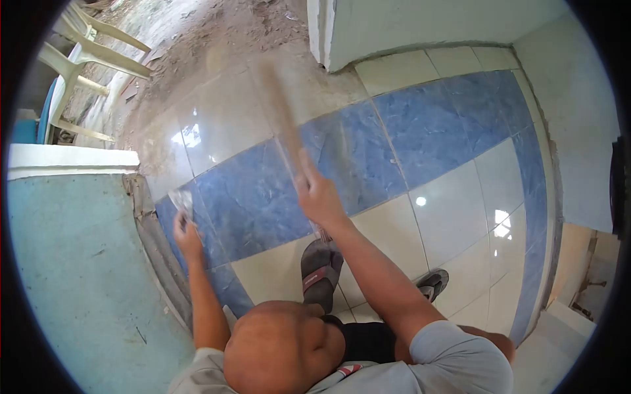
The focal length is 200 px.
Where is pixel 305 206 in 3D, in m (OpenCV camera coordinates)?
(-0.023, 0.034, 0.389)

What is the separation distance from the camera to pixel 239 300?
1.887 feet

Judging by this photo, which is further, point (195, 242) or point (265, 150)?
point (265, 150)

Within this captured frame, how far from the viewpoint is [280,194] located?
568 millimetres

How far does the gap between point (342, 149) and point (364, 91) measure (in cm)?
19.6

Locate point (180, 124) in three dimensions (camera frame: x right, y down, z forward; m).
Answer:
(-0.479, -0.223, 0.558)

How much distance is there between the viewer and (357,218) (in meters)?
0.572

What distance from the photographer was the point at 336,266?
0.535 m

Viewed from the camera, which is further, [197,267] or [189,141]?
[189,141]

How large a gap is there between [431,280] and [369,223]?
29.7 centimetres

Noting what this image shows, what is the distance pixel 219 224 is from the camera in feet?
1.886

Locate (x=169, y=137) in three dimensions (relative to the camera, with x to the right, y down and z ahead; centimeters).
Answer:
(-52.5, -17.9, 55.8)

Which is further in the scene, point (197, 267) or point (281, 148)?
point (281, 148)

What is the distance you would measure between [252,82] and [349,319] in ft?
2.770

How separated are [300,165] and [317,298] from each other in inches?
14.12

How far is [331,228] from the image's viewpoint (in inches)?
14.62

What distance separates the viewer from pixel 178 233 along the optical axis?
41.4 centimetres

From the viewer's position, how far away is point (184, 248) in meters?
0.394

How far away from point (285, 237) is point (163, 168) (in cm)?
50.1

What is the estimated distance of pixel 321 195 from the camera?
38.3 cm

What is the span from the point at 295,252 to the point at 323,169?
0.841ft
